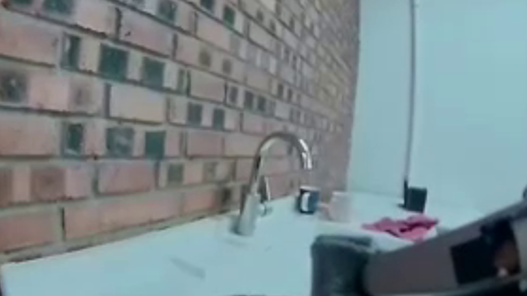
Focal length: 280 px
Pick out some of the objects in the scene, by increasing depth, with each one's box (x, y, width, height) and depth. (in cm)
- silver faucet: [234, 132, 80, 104], 66.0 cm
- pink cloth: [363, 215, 75, 26], 77.5 cm
- black cup: [297, 187, 24, 28], 94.4 cm
- black cup: [402, 183, 25, 30], 124.1 cm

